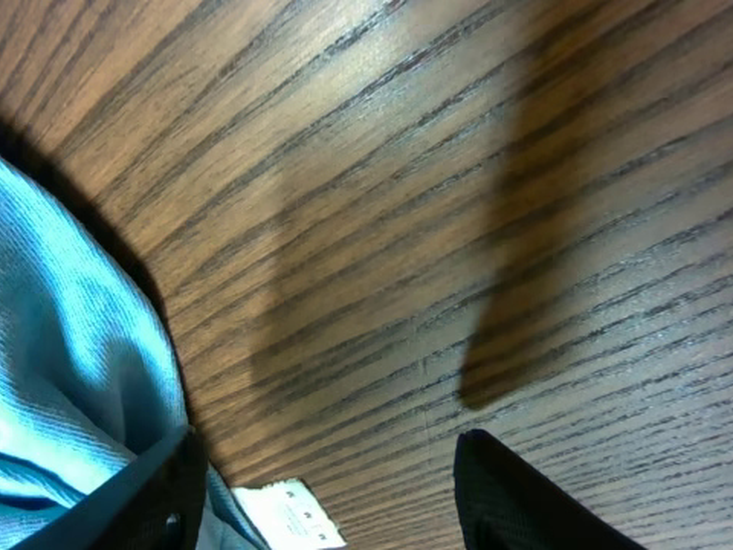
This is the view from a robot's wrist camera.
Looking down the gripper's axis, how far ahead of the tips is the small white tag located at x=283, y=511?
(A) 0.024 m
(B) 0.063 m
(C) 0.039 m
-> (A) 0.024 m
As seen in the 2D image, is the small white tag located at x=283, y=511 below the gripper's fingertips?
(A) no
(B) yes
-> (B) yes
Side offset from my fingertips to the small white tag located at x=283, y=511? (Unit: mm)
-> Left 12 mm.
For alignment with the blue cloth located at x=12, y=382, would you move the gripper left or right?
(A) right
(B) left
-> (B) left
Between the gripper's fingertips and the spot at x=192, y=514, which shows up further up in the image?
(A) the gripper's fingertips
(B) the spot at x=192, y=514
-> (A) the gripper's fingertips
